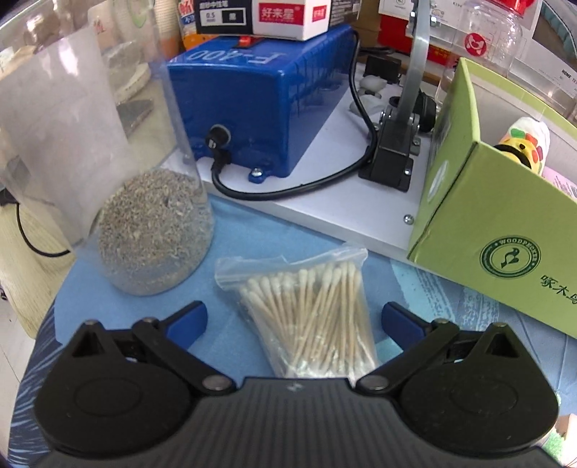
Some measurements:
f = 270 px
pixel of the blue machine: (260, 90)
depth of the point at (383, 152): 165 mm
camera-to-point at (247, 164) distance: 186 mm
